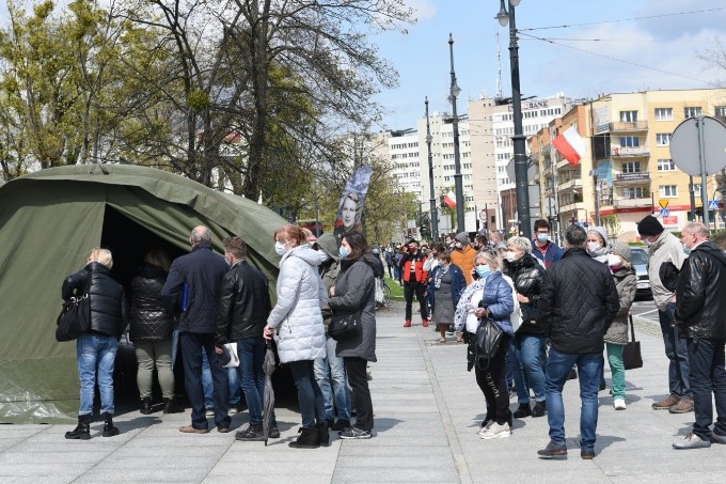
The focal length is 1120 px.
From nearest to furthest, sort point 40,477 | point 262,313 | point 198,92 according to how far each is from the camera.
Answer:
point 40,477 < point 262,313 < point 198,92

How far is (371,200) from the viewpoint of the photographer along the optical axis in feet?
240

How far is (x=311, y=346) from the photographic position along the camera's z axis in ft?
32.9

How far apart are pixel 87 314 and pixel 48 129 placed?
30846 millimetres

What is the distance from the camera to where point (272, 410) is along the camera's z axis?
10.4 meters

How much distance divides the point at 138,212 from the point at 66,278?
1568 mm

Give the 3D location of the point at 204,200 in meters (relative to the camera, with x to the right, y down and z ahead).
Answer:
(-1.78, -0.47, 12.51)

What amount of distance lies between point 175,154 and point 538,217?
11148mm

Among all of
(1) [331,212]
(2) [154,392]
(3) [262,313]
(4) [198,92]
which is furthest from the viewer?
(1) [331,212]

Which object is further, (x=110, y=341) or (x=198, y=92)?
(x=198, y=92)

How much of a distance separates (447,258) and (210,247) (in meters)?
10.9

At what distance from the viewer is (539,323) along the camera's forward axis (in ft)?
32.9

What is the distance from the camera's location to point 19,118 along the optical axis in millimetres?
41278

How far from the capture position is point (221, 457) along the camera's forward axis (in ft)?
31.9

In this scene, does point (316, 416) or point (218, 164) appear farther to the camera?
point (218, 164)

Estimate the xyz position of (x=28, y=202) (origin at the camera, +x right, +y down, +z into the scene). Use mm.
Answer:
(-3662, -432, 12185)

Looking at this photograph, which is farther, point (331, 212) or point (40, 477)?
point (331, 212)

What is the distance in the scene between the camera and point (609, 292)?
931 centimetres

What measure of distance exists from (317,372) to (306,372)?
23cm

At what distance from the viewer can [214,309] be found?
11145 millimetres

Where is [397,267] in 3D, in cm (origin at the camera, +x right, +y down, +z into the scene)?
(145, 107, 4701)

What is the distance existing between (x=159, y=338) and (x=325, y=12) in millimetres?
17282

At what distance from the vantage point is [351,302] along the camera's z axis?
10.2m
